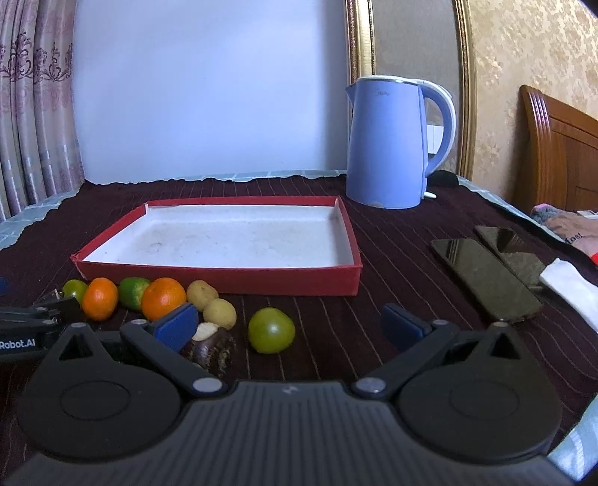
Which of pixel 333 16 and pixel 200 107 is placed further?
pixel 200 107

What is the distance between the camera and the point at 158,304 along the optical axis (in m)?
0.209

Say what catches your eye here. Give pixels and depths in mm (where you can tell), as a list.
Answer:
- white tissue (572, 288)
- lone green fruit (271, 330): 184 mm

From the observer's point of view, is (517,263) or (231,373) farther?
(517,263)

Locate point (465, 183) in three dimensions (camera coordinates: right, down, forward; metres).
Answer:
(0.443, -0.138, 0.593)

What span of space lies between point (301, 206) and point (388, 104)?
229 mm

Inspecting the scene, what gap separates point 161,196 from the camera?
0.565 meters

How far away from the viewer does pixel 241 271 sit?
0.786 feet

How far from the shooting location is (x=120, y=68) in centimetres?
82.7

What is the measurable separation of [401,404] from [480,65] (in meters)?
1.031

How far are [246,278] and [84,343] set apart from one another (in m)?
0.180

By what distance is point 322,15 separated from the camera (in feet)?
2.284

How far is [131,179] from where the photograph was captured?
1.034 metres

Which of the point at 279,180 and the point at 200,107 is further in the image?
the point at 200,107

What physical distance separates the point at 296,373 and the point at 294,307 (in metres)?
0.075

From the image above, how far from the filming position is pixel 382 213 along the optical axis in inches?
17.07

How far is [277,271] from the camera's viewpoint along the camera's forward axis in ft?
0.782

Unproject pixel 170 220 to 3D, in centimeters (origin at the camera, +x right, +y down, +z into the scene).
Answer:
(-19.2, -2.9, 42.2)
